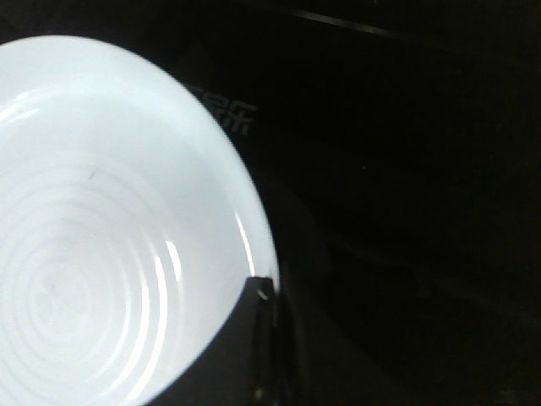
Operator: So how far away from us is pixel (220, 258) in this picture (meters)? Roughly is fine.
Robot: approx. 0.12 m
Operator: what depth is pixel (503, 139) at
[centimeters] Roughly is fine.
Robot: approx. 17 cm
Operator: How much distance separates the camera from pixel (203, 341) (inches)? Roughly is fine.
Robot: approx. 5 in
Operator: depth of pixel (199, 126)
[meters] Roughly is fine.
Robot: approx. 0.12 m
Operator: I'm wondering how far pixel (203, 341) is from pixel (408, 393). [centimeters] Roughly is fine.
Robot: approx. 7 cm
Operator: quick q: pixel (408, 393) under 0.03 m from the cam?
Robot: no
